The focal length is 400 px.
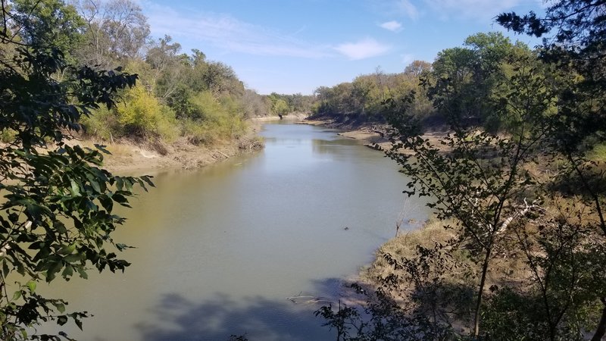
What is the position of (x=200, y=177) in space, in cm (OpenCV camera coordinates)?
(-548, 38, 2161)

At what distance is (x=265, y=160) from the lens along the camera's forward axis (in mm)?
28547

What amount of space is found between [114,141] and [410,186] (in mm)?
22985

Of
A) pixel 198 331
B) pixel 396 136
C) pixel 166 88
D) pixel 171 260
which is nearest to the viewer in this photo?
pixel 396 136

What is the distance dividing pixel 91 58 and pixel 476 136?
88.5 feet

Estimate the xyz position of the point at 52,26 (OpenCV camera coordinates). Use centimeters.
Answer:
(-217, -125, 350)

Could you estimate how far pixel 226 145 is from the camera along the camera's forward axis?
1236 inches

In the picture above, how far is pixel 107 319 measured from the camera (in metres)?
7.45

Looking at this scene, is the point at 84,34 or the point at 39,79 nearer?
the point at 39,79

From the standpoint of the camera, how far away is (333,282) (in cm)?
932

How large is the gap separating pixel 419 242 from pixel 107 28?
26625 millimetres

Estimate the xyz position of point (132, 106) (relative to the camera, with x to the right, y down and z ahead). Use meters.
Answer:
(-9.98, -3.74, 23.64)

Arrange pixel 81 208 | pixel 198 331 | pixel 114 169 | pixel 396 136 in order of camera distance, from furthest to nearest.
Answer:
pixel 114 169 → pixel 198 331 → pixel 396 136 → pixel 81 208

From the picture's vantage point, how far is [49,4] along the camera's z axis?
24781mm

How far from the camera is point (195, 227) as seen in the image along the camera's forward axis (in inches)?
508

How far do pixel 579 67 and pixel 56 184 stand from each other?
5.01 m

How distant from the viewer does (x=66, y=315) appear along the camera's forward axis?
2.03 metres

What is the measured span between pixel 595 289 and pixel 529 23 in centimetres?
273

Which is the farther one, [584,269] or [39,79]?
[584,269]

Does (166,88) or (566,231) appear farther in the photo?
(166,88)

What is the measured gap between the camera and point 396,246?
10.7 m

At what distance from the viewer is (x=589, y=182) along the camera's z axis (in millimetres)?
10398

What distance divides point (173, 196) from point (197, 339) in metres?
10.8
